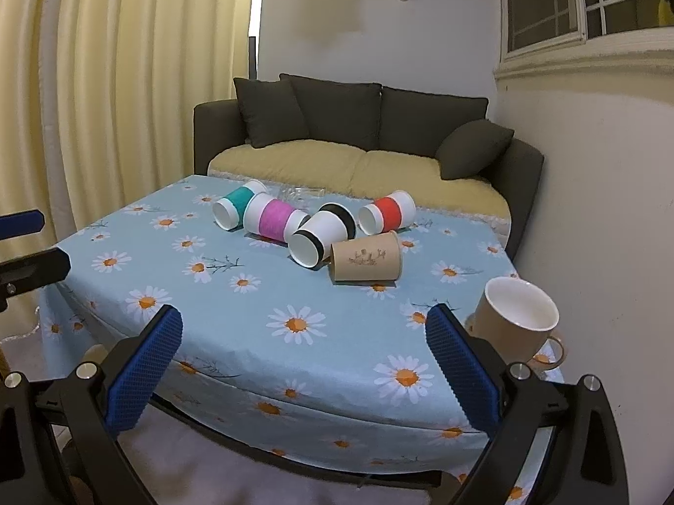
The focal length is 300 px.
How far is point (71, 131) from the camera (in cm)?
75.0
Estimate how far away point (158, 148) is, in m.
1.21
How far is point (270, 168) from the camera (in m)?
1.09
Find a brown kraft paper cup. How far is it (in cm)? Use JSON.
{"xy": [365, 264], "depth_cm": 37.7}
